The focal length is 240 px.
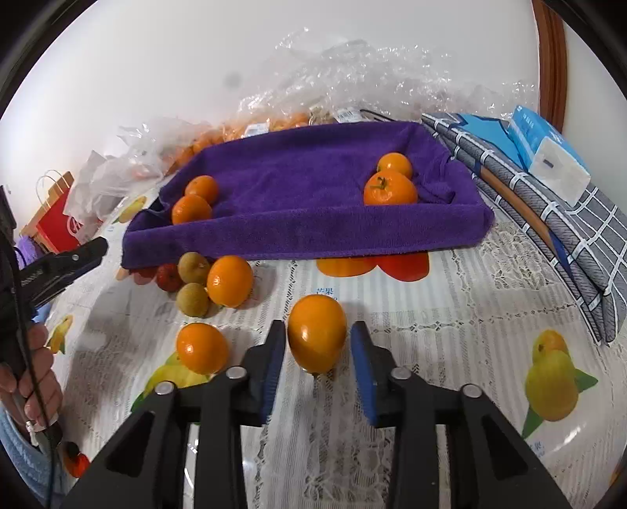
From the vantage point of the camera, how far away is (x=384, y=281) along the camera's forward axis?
15.8 cm

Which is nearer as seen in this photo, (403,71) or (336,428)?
(336,428)

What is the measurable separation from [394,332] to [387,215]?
0.243ft

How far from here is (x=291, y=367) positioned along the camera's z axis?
0.421 ft

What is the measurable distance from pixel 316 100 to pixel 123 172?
0.370m

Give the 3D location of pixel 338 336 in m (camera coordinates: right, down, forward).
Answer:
(0.009, 0.031, 0.103)

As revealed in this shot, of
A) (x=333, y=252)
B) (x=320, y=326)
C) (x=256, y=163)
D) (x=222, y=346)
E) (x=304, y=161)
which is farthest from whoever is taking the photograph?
(x=256, y=163)

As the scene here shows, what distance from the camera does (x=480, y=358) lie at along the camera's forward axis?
0.360 ft

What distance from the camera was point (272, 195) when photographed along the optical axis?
0.242m

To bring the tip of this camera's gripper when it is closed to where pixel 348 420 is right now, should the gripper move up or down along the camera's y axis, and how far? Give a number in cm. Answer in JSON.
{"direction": "down", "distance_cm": 4.1}

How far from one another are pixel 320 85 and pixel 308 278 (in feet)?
1.239

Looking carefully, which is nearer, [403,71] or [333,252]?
[333,252]

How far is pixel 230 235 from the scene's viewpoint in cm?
17.3

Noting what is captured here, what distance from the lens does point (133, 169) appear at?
31.7cm

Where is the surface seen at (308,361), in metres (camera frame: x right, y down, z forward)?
(-0.004, 0.042, 0.100)

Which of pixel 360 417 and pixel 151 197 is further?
pixel 151 197

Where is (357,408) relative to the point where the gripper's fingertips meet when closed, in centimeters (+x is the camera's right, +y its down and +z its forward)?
(1.9, 3.7, -2.2)

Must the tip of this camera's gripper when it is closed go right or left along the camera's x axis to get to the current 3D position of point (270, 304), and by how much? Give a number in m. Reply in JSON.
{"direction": "left", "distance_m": 0.033}

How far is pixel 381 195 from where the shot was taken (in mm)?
162

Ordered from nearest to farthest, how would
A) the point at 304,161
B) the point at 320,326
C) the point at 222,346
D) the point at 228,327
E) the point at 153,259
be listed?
the point at 320,326, the point at 222,346, the point at 228,327, the point at 153,259, the point at 304,161

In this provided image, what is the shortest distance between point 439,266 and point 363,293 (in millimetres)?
60

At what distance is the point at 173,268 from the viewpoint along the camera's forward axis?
178 millimetres

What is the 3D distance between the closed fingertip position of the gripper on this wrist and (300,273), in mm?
56

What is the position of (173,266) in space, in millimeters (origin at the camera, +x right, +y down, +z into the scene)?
(-124, 1, 180)

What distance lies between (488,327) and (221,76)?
580mm

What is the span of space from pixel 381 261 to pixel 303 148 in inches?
8.59

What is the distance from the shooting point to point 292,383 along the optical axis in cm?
12.2
